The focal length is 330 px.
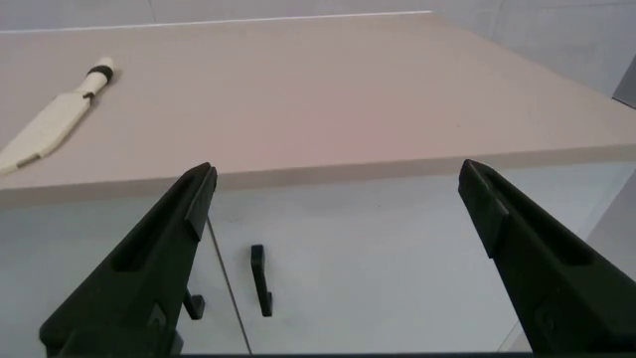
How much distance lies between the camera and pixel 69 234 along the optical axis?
0.29m

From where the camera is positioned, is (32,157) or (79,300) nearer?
(79,300)

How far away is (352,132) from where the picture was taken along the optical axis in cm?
29.6

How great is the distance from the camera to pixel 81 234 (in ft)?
0.96

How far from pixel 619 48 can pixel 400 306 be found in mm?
924

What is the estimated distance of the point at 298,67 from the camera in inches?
16.92

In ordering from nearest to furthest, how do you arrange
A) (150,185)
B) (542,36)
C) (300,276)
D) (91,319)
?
(91,319) < (150,185) < (300,276) < (542,36)

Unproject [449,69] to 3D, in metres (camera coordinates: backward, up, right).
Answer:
(-0.419, 0.141, 0.173)

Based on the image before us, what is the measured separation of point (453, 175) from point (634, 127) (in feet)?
0.62

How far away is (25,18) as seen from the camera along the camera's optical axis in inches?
24.66

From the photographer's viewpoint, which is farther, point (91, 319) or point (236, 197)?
point (236, 197)

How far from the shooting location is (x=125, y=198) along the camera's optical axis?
26.6 centimetres

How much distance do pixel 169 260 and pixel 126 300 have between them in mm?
18

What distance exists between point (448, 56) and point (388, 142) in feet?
0.84

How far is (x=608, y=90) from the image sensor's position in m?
0.90

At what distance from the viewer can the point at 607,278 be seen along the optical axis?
0.234 ft

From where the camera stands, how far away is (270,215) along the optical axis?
0.30 metres

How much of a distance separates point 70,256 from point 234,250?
157mm

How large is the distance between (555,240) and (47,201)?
331mm

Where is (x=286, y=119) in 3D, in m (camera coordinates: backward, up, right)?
(-0.316, 0.056, -0.028)

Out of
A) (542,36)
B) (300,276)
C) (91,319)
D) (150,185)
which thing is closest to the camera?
(91,319)

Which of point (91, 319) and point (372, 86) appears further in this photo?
point (372, 86)

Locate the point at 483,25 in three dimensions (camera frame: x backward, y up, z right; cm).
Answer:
(-75.9, 35.9, 39.4)
